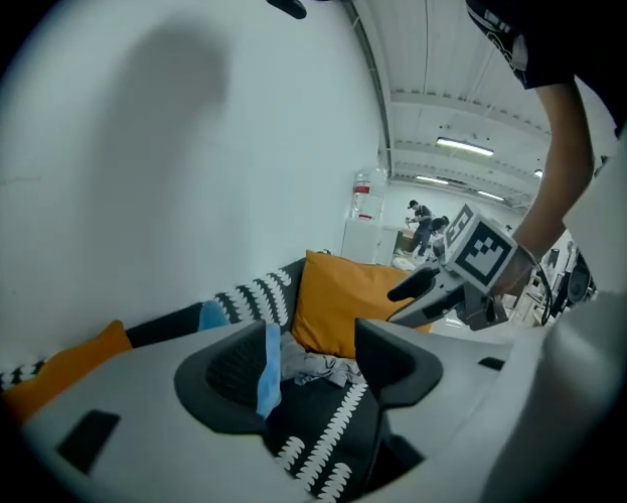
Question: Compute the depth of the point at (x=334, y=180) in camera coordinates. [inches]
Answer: 35

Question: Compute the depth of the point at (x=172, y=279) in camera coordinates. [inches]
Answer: 10

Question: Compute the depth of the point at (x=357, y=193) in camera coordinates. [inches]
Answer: 51

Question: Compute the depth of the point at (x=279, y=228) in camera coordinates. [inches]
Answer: 22

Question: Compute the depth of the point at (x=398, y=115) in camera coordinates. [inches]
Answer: 85

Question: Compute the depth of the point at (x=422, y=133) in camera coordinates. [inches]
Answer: 98

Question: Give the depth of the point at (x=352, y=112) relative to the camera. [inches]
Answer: 37

